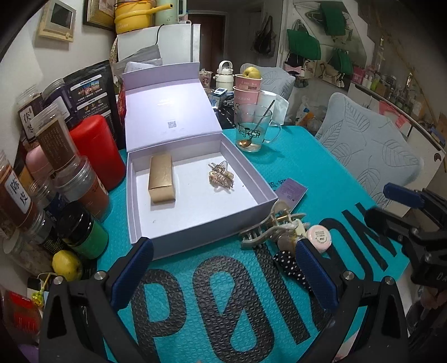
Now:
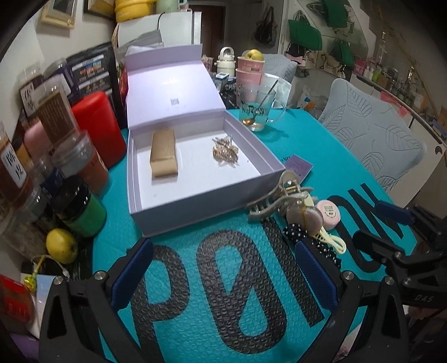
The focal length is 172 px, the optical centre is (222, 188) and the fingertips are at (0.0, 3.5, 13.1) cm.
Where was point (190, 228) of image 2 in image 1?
[186, 254]
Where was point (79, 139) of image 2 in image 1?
[80, 166]
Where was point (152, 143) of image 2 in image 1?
[150, 168]
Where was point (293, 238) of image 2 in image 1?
[283, 265]
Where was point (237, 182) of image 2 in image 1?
[231, 214]
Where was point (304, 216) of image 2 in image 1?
[293, 244]
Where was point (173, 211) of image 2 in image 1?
[171, 240]
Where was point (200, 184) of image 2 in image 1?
[197, 211]
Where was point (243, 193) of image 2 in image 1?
[237, 222]
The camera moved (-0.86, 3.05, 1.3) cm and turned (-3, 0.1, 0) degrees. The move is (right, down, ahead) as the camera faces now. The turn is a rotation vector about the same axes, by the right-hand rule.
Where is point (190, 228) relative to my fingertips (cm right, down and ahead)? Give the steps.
In image 1: (186, 254)
Lens distortion: too large to triangulate
Depth by eye ≈ 23.2 cm
Right of the camera ≈ -4.5 cm
Down from the camera ≈ 5.5 cm
Offset = (right, down, depth) − fingertips = (-4.5, 5.5, 23.2) − (0.0, 3.5, 13.1) = (-4.5, 2.0, 10.1) cm
Between the fingers? no
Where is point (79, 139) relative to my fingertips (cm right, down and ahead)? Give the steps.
In image 1: (80, 166)
Lens distortion: too large to triangulate
Depth by eye ≈ 19.2 cm
Right of the camera ≈ -22.6 cm
Down from the camera ≈ -7.7 cm
Offset = (right, down, depth) − fingertips = (-22.6, -7.7, 19.2) − (0.0, 3.5, 13.1) = (-22.6, -11.2, 6.1) cm
Between the fingers? no
